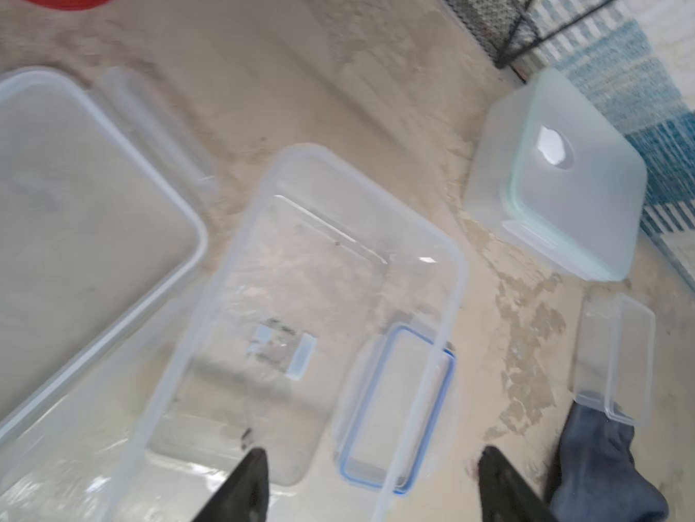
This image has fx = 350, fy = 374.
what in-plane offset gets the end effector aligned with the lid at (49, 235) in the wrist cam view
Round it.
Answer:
Adjust 0.19 m to the left and 0.01 m up.
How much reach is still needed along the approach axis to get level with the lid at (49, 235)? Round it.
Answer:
Around 0.12 m forward.
